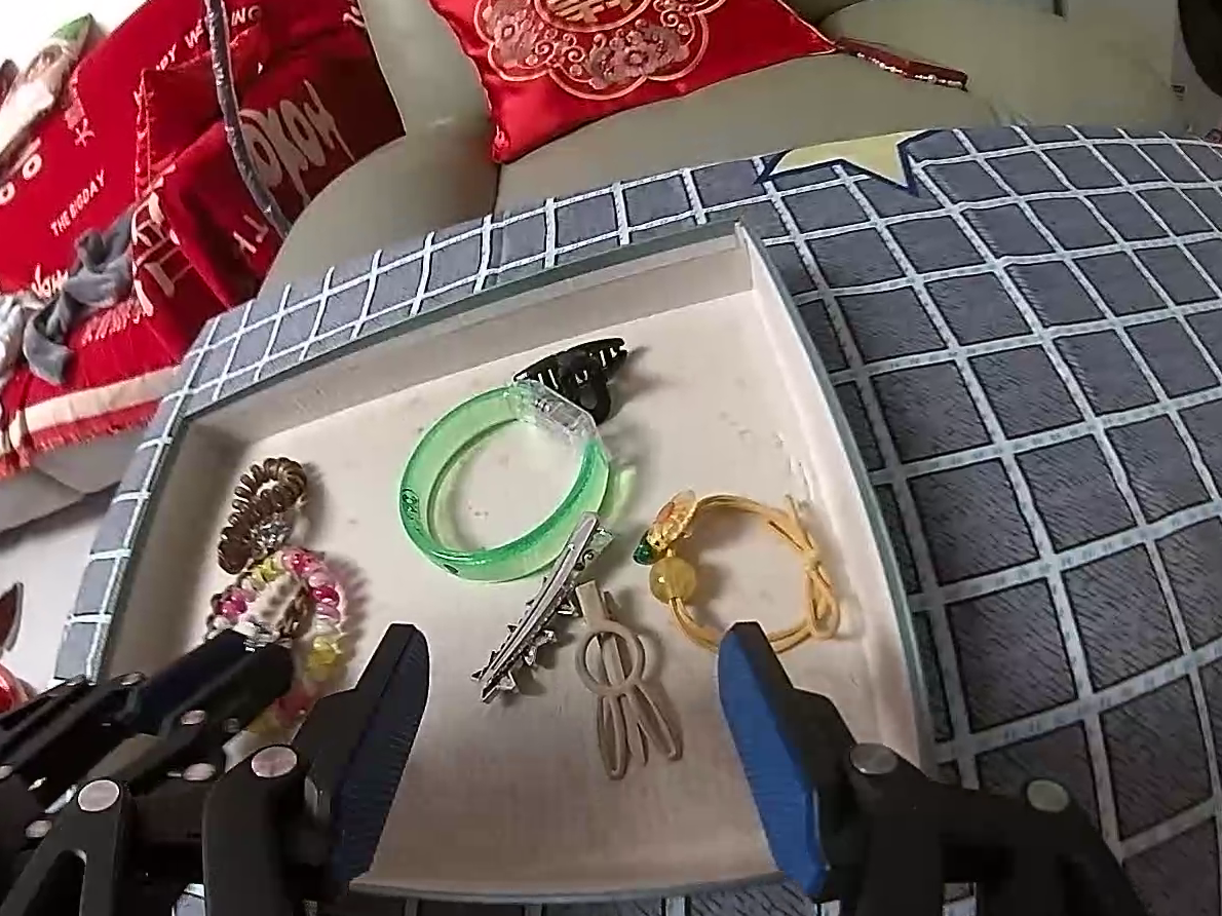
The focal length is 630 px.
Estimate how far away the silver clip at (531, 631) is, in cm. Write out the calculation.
True span ≈ 6.3 cm
Opposite edges: (484, 700), (603, 529)
Span in the image = sqrt((603 - 484)^2 + (700 - 529)^2) = 208 px
Distance from the camera = focal length * true span / span in the image = 630 * 6.3 / 208 = 19.1 cm
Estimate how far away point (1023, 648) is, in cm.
13.6
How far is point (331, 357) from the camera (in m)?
0.266
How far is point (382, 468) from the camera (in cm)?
25.5
